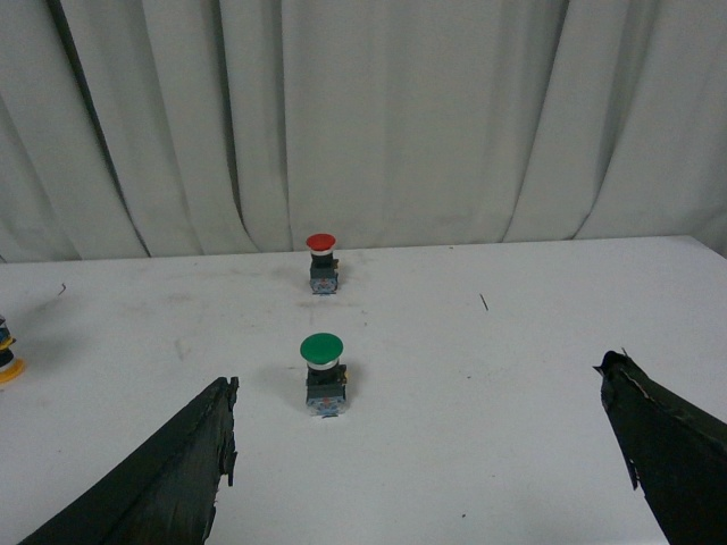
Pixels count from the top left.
How far must the jaws travel forward to reach the level of the green-capped button? In cm, please. Reply in plain English.
The remaining forward travel before the fingers are even with the green-capped button is 24.4cm.
lateral offset of the green-capped button from the gripper fingers? In cm, please. Reply in plain English.
Relative to the jaws, the side-to-side position of the green-capped button is 4.7cm left.
